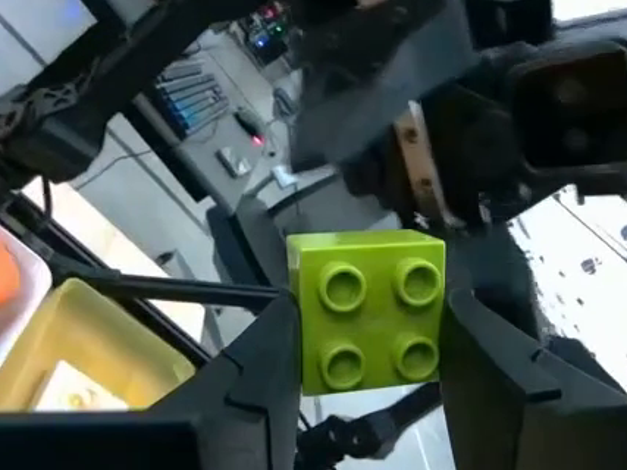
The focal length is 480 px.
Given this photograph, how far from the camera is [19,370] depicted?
433mm

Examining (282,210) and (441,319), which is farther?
(282,210)

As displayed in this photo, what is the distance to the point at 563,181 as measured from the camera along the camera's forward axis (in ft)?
0.579

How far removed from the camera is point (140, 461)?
36 millimetres

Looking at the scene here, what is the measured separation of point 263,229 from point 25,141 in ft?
5.314

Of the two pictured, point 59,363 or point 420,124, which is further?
point 59,363

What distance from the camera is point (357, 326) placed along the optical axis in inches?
3.83

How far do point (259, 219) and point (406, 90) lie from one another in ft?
6.488

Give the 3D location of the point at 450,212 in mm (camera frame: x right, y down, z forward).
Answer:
(55, -9, 189)

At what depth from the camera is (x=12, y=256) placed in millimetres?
416

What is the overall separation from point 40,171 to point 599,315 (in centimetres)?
393.3

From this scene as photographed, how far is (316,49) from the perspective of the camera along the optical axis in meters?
0.165

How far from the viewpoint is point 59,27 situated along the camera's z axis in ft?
8.833

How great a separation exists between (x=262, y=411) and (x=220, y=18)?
444 millimetres

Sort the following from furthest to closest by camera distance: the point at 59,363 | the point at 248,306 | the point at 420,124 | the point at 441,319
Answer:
the point at 248,306 → the point at 59,363 → the point at 420,124 → the point at 441,319

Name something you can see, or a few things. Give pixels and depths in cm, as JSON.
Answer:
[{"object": "green brick", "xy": [369, 309], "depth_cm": 9.7}]

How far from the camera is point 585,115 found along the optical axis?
0.166 metres

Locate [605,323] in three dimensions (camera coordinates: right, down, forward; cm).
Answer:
(216.8, 66.0, 349.0)
